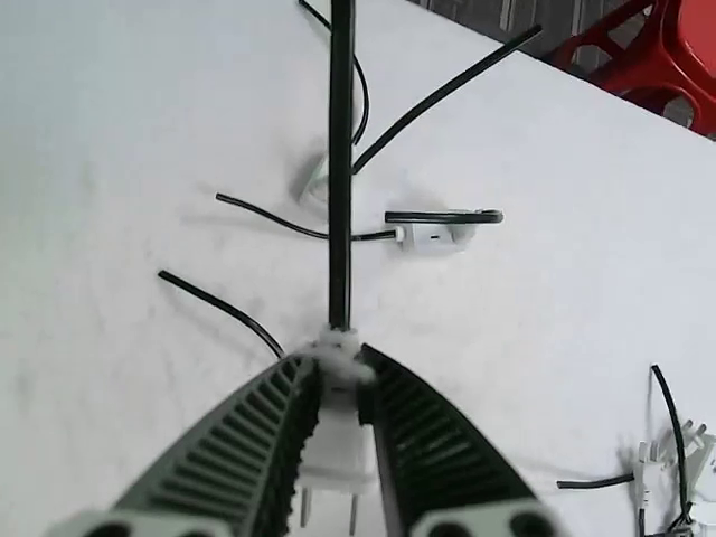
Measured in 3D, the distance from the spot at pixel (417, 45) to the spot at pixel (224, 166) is 17.3cm.
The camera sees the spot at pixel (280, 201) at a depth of 33.7cm.
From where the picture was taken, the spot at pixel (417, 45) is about 38.0cm away.
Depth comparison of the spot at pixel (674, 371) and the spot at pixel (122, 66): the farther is the spot at pixel (674, 371).
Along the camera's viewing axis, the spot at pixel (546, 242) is 39.9cm out.
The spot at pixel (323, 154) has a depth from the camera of 35.1cm.
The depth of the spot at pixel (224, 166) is 32.7cm.
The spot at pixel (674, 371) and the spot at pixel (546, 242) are 16.0cm apart.
